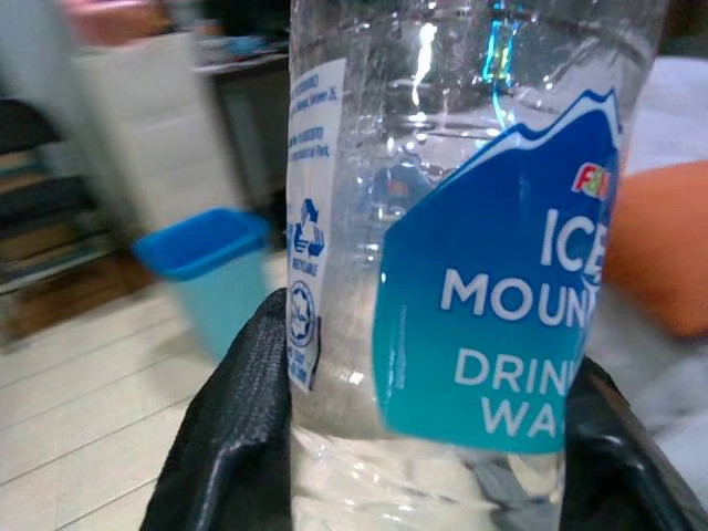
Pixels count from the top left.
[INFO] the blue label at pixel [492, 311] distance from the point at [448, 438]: 0.7 inches
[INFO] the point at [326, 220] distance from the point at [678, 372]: 19.0 inches
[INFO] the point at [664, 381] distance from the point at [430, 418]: 18.7 inches
